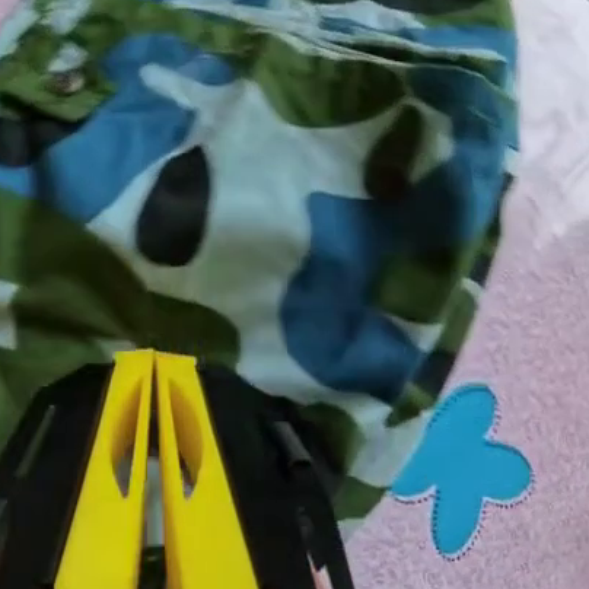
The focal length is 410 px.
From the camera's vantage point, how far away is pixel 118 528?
0.191ft

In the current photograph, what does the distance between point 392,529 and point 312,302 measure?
0.122 m

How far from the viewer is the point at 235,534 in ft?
0.211

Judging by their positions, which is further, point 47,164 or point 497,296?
point 497,296

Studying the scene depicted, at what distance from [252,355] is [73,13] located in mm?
205

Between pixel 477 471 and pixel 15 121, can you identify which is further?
pixel 477 471

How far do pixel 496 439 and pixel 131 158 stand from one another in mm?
225

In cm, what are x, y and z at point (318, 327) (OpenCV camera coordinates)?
(1.0, 1.2, 16.3)

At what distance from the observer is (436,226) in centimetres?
16.0

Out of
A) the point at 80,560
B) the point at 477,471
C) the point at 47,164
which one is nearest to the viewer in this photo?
the point at 80,560

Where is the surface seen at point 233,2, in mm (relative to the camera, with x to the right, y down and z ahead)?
(-19, -158, 196)

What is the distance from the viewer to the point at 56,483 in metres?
0.062

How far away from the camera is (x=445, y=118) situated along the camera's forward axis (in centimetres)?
16.7

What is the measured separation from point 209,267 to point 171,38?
0.121 meters

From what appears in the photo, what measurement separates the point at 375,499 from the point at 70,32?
0.896 ft

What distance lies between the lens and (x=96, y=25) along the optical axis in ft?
0.581

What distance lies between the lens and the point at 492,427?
8.04 inches

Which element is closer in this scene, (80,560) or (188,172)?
(80,560)

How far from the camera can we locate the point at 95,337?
15.7 centimetres

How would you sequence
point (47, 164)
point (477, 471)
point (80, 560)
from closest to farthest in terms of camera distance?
1. point (80, 560)
2. point (47, 164)
3. point (477, 471)

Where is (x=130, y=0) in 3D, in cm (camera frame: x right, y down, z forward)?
(-7.2, -16.3, 18.3)

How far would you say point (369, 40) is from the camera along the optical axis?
185 millimetres

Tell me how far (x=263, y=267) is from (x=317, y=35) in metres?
0.122
